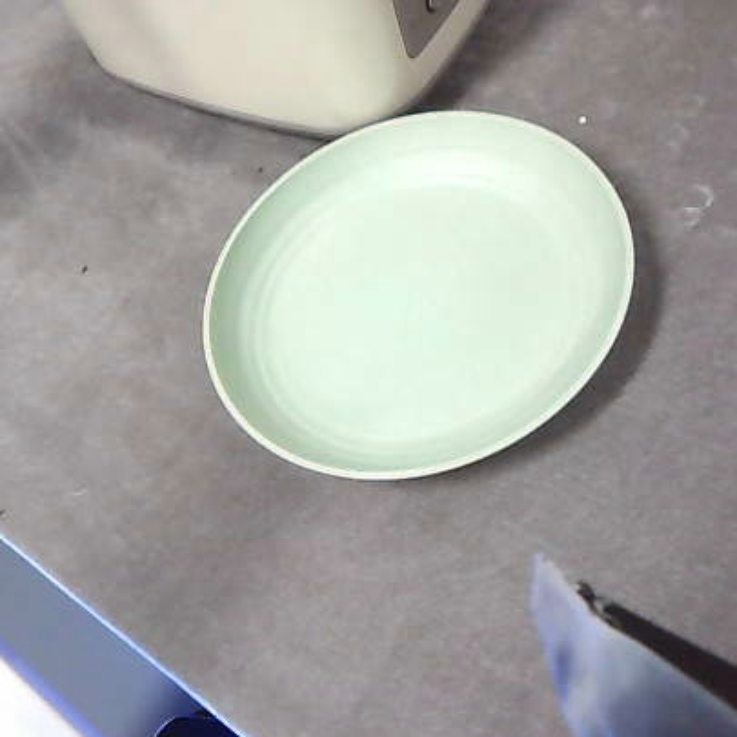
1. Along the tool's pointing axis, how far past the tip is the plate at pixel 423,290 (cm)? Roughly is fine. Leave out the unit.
28
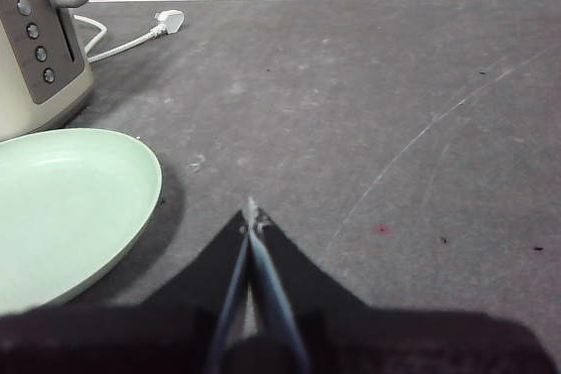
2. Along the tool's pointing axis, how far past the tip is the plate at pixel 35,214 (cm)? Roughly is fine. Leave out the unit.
17
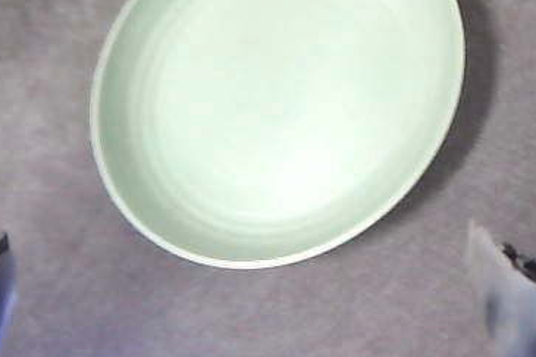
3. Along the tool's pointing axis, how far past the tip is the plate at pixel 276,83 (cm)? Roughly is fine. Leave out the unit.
22
